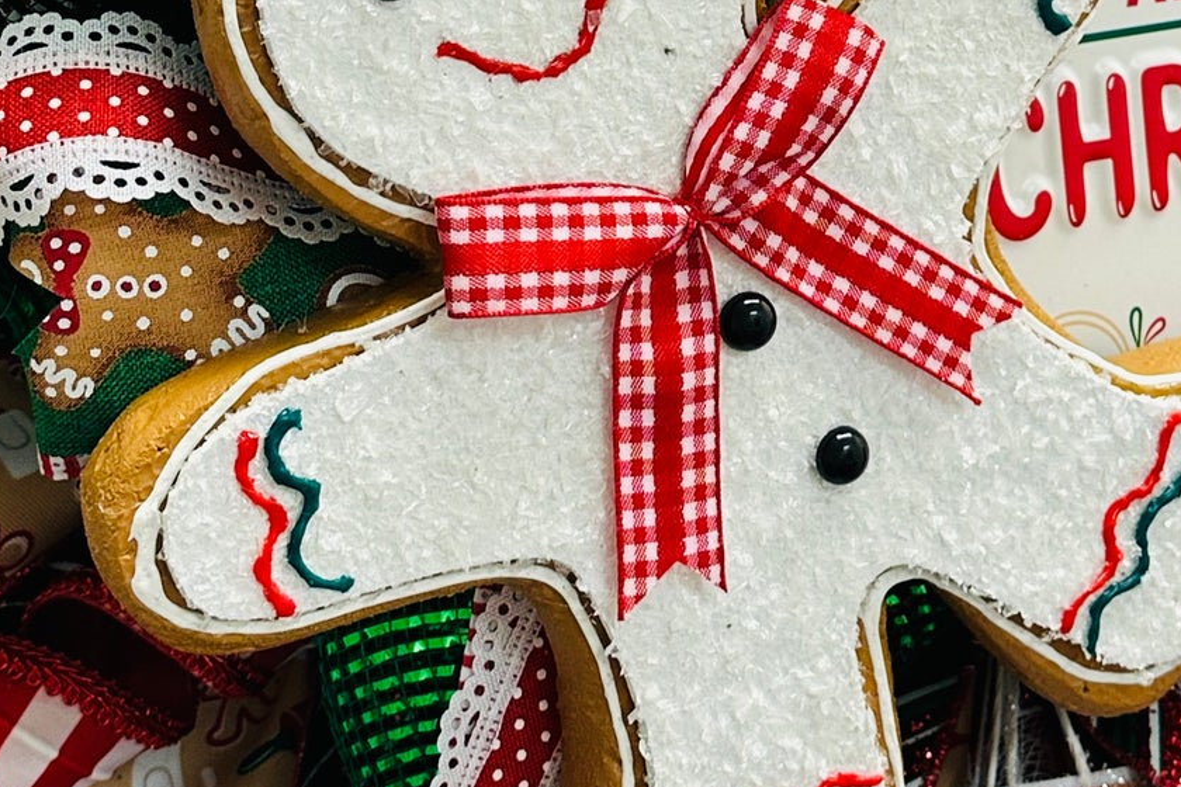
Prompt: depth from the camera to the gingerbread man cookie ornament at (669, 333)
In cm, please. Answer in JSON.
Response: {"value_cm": 72.4}

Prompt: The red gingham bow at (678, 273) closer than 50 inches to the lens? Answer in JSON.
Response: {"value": true}

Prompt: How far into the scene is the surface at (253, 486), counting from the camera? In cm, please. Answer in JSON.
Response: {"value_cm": 68.7}

